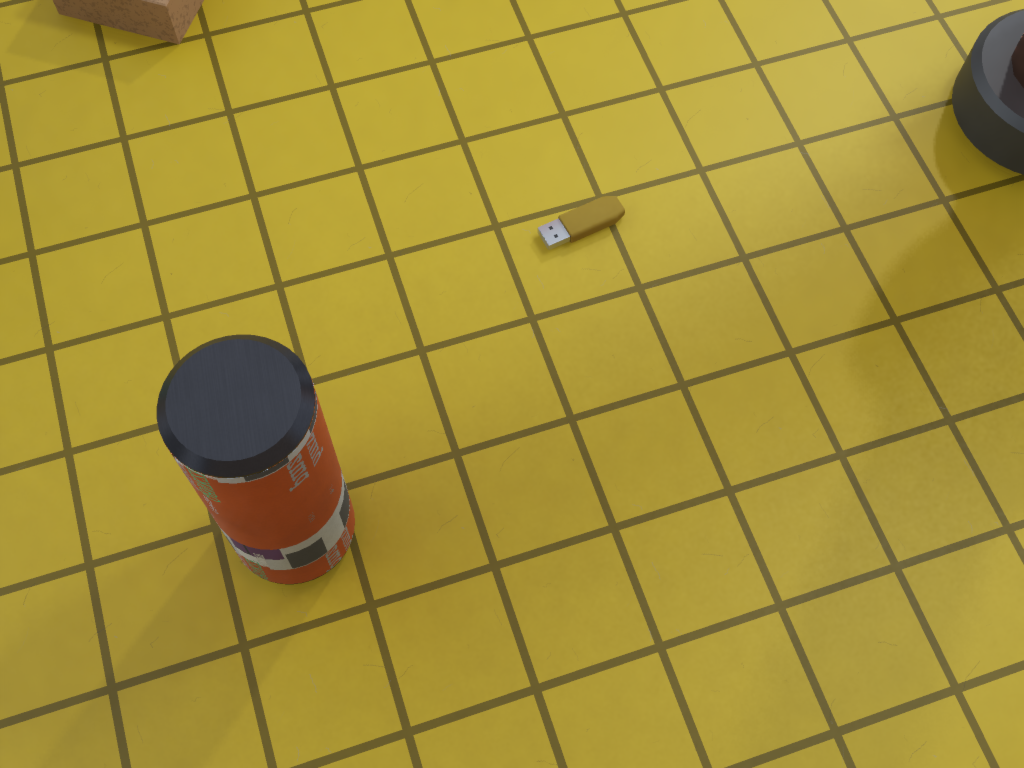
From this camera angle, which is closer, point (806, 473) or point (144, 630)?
point (144, 630)

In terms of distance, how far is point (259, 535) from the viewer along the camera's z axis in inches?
17.10

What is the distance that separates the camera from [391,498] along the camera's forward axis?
1.691ft

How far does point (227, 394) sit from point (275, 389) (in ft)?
0.052

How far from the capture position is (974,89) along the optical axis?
0.584 metres

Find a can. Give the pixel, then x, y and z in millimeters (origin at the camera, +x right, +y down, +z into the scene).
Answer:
[259, 455], at (-83, 23, 380)

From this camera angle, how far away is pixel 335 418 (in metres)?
0.532

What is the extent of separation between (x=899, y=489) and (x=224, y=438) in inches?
11.94

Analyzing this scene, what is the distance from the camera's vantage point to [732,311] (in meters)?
0.559

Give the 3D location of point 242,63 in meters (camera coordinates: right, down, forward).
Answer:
(-0.144, -0.171, 0.621)

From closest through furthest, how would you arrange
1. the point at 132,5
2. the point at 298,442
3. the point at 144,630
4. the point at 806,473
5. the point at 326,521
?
1. the point at 298,442
2. the point at 326,521
3. the point at 144,630
4. the point at 806,473
5. the point at 132,5

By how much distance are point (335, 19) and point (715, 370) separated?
0.287m

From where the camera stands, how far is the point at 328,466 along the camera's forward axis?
0.429 metres

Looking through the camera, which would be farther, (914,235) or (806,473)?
(914,235)

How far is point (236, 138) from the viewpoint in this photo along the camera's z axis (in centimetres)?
60.0

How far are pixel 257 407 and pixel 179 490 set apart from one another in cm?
14.9

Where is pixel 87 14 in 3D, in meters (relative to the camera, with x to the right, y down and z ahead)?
(-0.229, -0.199, 0.626)

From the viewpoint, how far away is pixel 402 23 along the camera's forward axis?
2.083ft
